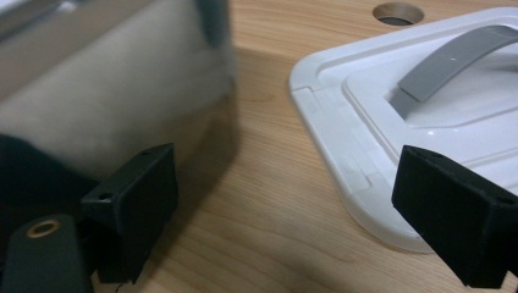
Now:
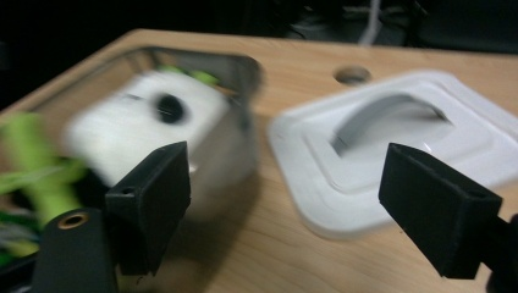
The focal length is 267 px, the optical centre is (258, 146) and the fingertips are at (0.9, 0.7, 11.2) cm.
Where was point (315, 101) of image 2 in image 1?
[356, 42]
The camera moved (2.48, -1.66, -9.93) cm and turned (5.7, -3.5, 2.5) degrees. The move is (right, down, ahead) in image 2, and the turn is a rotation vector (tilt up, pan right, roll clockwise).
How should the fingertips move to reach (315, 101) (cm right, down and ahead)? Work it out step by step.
Match in image 1: (356, 42)
Lens distortion: small
Without the rotation = (356, 42) rotated by (-5.7, 3.5, -2.5) degrees = (367, 65)
Parallax in x = 367 - 315 = 52 px
Pixels from centre = 367 - 258 = 109 px
Depth = (focal length × move right - pixels from centre × move ahead) / parallax = (267 × 2.48 - 109 × (-9.93)) / 52 = (662.16 - (-1082.37)) / 52 = 1744.53 / 52 = 33.5 cm
Right of the camera = (x - centre x) × depth / focal length = (315 - 258) × 33.5 / 267 = 7.2 cm
Down from the camera = (y - centre y) × depth / focal length = (101 - 146) × 33.5 / 267 = -5.6 cm
Offset = (right, down, depth) - fingertips = (7.2, -5.6, 33.5) - (0.9, 0.7, 11.2) = (6.3, -6.3, 22.3) cm
Between the fingers? no
